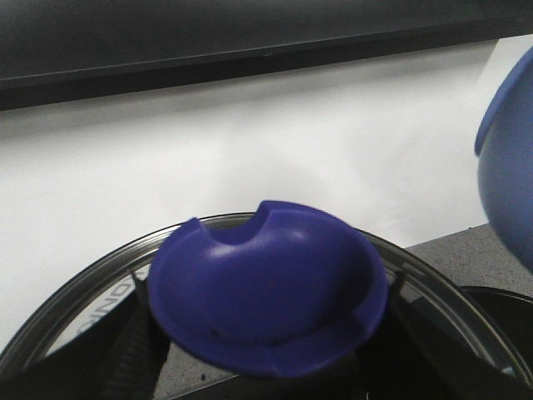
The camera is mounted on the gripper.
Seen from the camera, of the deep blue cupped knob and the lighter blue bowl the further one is the lighter blue bowl.
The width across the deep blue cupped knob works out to 5.4 centimetres.
